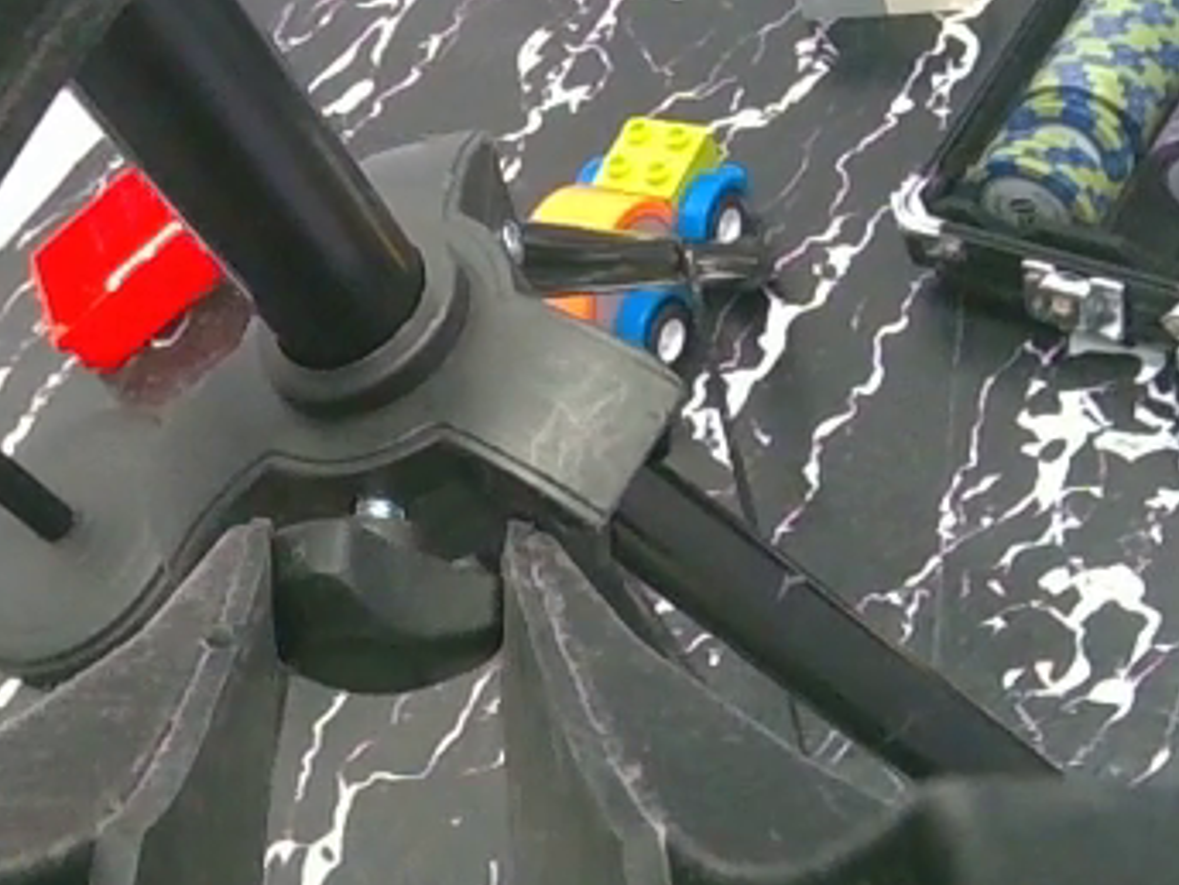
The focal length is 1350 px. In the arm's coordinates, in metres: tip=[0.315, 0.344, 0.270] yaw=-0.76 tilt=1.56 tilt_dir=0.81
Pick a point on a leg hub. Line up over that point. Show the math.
Leg hub: at (406, 392)
Spot straight below the gripper: (392, 566)
Gap right in the image ≈ 0.007 m
Gap up in the image ≈ 0.013 m
Image right, in the arm's axes = (cos(yaw), sin(yaw)) = (cos(-0.76), sin(-0.76)) = (0.725, -0.689)
Image up, in the arm's axes = (-sin(yaw), cos(yaw)) = (0.689, 0.725)
Move = gap right · image right + gap up · image up = 0.007 · (0.725, -0.689) + 0.013 · (0.689, 0.725) = (0.014, 0.005) m
New position = tip + move = (0.315, 0.344) + (0.014, 0.005) = (0.329, 0.349) m
Distance to move = √(0.014² + 0.005²) = 0.015 m
Already lined up (within 0.02 m)? 0.015 < 0.02, so yes
